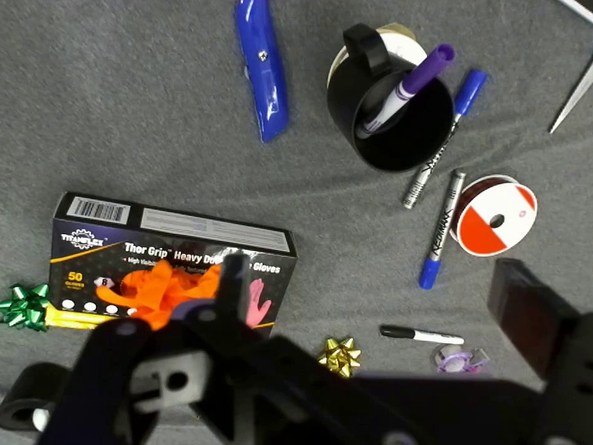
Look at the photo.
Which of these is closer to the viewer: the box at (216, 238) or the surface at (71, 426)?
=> the surface at (71, 426)
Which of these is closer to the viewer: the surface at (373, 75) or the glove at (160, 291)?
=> the surface at (373, 75)
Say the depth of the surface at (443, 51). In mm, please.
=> about 292 millimeters
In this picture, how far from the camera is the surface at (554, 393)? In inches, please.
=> about 3.3 inches
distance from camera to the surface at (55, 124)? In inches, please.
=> about 16.7 inches
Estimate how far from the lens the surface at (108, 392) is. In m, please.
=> about 0.086 meters
